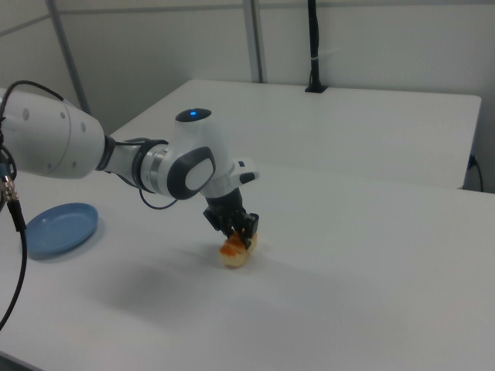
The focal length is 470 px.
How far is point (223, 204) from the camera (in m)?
0.971
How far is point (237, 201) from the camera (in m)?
0.987
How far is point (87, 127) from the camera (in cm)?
66.2
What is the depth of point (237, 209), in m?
0.995
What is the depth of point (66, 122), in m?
0.639
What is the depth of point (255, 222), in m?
1.010
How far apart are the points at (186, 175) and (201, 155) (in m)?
0.049
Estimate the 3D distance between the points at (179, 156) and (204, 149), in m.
0.054
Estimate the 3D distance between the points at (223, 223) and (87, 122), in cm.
45.1
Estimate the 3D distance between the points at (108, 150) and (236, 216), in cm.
31.2
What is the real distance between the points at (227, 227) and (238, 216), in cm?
8.2
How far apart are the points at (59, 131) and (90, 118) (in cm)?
6.2
